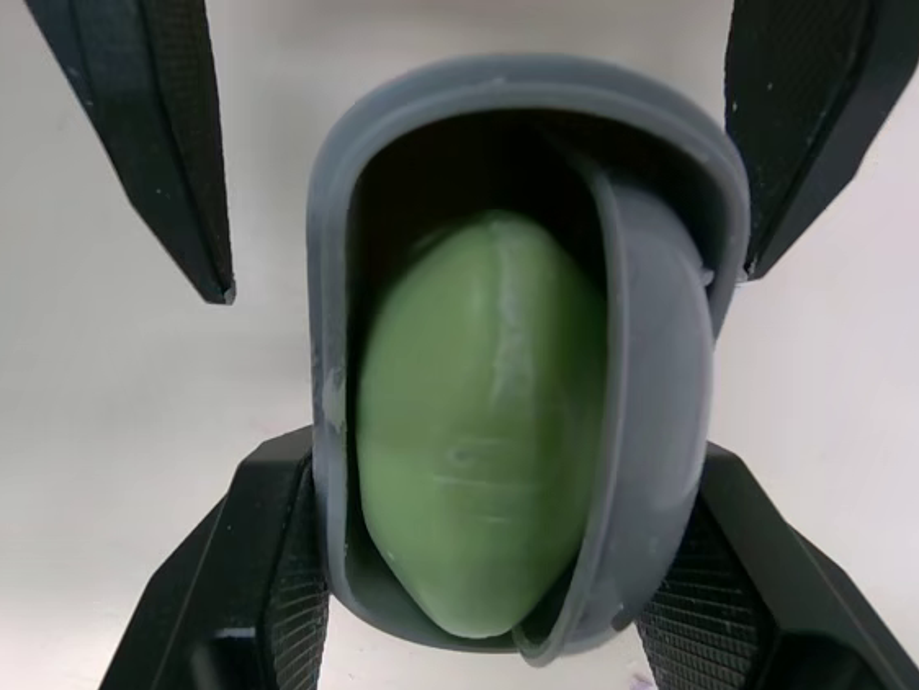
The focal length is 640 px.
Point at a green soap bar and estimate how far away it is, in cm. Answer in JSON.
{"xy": [484, 358], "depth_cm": 5.5}
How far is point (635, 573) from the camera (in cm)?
6.1
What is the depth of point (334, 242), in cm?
6.1
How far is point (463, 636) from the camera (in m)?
0.071
